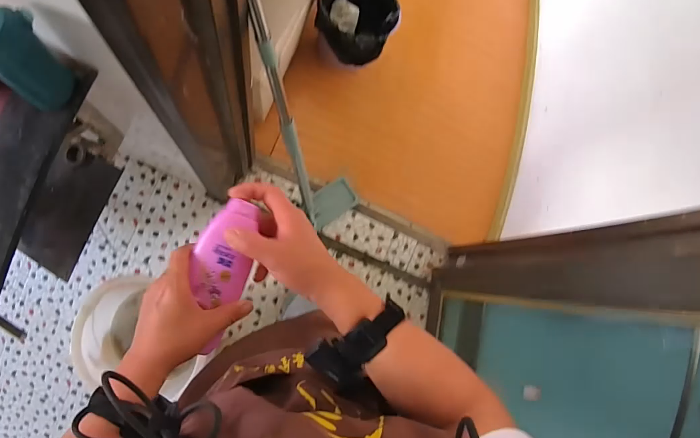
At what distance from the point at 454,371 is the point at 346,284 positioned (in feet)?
0.443

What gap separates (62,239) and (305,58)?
3.138 ft

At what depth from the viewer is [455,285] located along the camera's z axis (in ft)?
3.667

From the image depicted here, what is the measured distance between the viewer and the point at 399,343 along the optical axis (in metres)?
0.374

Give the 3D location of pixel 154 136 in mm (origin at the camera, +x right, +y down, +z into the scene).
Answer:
(-582, -259, 1124)

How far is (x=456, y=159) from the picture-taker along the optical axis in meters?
1.366

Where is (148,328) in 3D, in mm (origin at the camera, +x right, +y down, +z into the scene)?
(-185, 104, 342)

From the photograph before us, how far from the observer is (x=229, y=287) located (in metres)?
0.391

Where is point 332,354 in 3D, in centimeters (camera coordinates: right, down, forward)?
(-1.4, 13.6, 40.1)

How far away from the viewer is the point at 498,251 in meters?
1.051

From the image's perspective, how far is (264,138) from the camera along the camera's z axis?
119.2 centimetres

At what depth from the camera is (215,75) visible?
1.801 feet

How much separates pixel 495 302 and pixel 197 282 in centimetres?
75.4

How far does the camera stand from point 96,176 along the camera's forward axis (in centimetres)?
76.8

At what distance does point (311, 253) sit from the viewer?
39.3cm
